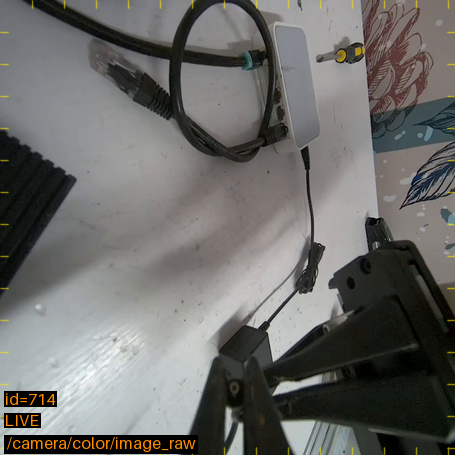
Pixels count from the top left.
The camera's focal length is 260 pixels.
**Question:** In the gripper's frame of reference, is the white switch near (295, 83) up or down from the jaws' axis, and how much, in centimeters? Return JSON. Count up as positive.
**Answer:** {"up_cm": 8.9}

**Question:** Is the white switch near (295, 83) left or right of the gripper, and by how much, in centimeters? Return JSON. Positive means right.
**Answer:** {"right_cm": 6.2}

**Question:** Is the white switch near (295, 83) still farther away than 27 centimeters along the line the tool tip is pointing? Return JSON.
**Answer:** {"value": false}

